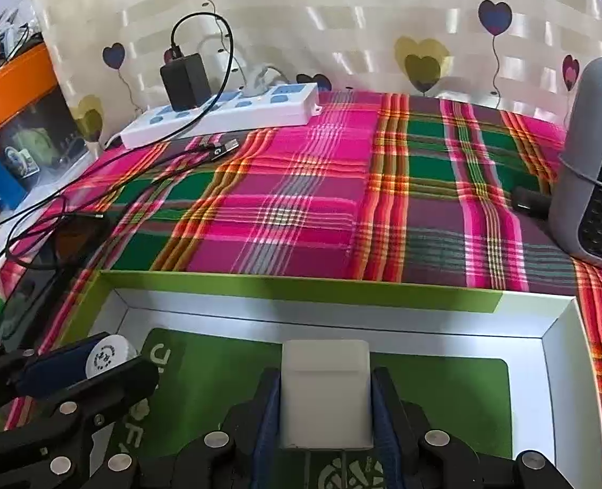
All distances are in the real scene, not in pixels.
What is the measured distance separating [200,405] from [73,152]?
0.488 meters

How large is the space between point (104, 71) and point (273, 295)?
1.543 feet

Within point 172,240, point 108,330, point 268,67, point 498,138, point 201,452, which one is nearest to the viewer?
point 201,452

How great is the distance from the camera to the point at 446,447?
0.209 ft

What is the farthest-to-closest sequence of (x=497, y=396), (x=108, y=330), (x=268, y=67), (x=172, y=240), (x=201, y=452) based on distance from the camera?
(x=268, y=67) > (x=172, y=240) > (x=108, y=330) > (x=497, y=396) > (x=201, y=452)

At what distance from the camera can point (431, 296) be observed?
4.75 inches

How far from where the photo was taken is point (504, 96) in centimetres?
31.8

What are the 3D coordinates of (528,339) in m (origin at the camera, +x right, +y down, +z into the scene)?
(0.109, 0.042, 0.124)

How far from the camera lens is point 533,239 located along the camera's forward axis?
167mm

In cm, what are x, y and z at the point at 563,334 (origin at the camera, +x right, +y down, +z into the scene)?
(11.4, 3.5, 10.4)

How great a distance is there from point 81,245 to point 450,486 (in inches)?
11.23

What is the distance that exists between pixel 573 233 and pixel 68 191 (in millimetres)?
507

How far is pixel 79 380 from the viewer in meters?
0.117

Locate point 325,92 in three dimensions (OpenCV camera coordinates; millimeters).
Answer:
(28, -198, 390)

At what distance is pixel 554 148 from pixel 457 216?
0.654ft

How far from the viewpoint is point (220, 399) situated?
132 mm

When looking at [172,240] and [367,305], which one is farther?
[172,240]

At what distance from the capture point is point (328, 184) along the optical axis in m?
0.236

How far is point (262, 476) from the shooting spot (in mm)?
69

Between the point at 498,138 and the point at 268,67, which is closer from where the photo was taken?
the point at 498,138

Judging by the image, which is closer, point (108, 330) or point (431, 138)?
point (108, 330)

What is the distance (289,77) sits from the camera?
0.392 metres

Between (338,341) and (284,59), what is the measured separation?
0.380 m
